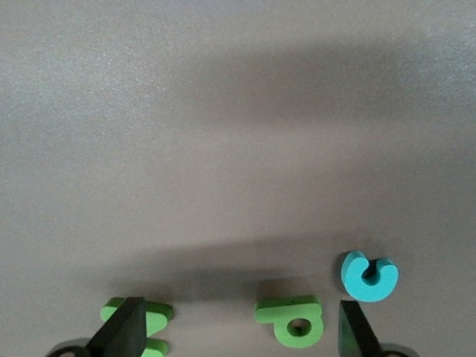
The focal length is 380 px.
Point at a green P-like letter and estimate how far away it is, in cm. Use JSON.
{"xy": [294, 316], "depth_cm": 17.9}
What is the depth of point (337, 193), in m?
0.17
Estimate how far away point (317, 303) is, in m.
0.18
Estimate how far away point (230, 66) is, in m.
0.16
